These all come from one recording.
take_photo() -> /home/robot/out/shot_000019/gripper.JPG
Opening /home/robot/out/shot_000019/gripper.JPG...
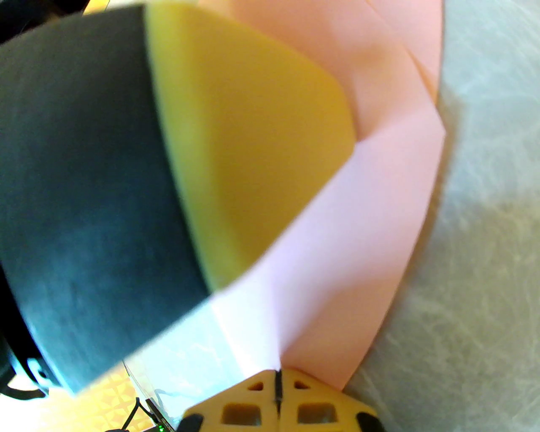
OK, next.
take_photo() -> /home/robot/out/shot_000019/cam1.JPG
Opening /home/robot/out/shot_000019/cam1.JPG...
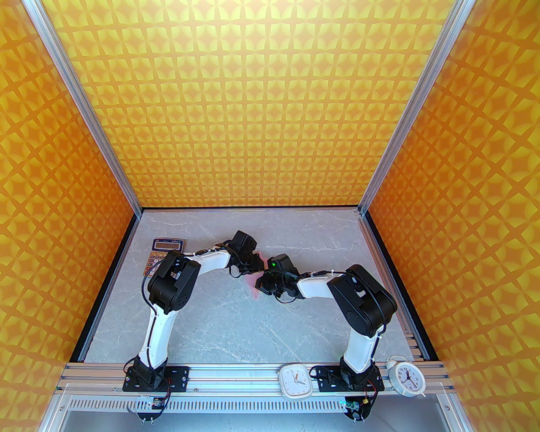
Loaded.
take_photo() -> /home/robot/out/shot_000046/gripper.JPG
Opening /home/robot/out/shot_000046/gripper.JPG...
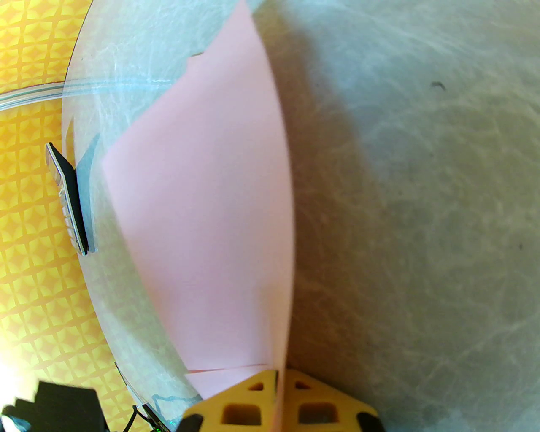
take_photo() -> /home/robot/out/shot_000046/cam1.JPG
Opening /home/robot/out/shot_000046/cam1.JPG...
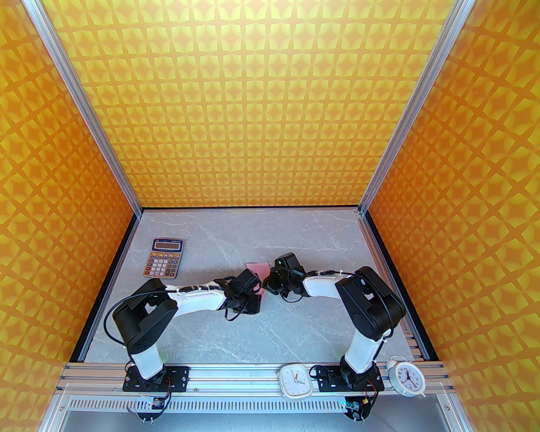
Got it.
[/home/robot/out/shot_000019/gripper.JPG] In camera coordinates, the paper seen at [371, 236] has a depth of 5.8 centimeters.
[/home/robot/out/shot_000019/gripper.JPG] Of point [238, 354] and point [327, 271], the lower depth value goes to point [327, 271].
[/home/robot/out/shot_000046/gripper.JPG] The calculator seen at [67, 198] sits 30.6 centimeters from the camera.
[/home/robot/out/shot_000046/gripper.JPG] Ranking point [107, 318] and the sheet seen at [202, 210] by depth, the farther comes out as point [107, 318].
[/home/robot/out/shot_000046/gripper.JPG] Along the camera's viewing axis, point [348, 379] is 7.1 centimeters out.
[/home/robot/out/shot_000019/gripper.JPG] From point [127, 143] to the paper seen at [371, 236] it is 5.0 centimeters.
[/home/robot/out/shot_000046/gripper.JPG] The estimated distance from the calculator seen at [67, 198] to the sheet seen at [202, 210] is 33.9 centimeters.
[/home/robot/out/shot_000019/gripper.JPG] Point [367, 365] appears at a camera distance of 6.5 centimeters.
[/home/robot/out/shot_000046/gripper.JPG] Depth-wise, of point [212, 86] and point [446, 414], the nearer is point [446, 414].
